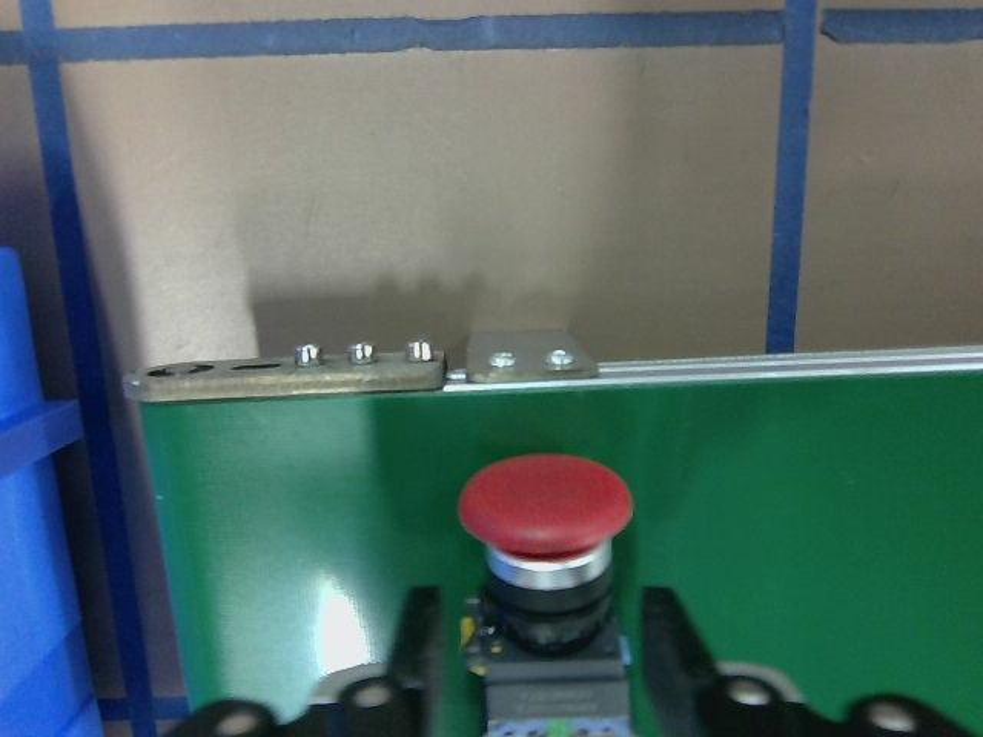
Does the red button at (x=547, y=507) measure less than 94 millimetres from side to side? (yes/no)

Yes.

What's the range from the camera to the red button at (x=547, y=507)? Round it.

7 inches.

